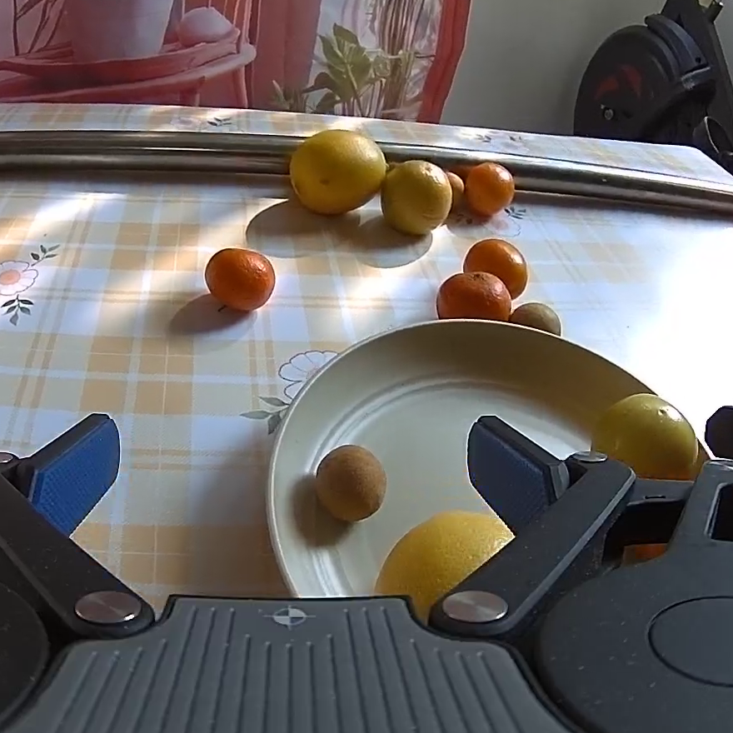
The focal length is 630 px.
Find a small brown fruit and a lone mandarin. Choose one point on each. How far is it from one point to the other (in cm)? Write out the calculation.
Small brown fruit: pixel (351, 481), depth ≈ 20.4 cm
Lone mandarin: pixel (241, 280), depth ≈ 29.4 cm
Offset in the image plane ≈ 8.1 cm
Depth offset = 29.4 - 20.4 = 9.0 cm
Straight-line distance = sqrt(offset in the image plane^2 + depth offset^2) = sqrt(8.1^2 + 9.0^2) = 12.1 cm
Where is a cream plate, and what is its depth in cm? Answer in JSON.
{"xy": [411, 388], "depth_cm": 26.3}
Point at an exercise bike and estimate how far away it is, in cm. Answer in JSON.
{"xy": [720, 63], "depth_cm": 95.5}
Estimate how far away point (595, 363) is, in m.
0.265
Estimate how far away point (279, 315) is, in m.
0.312
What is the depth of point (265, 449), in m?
0.243
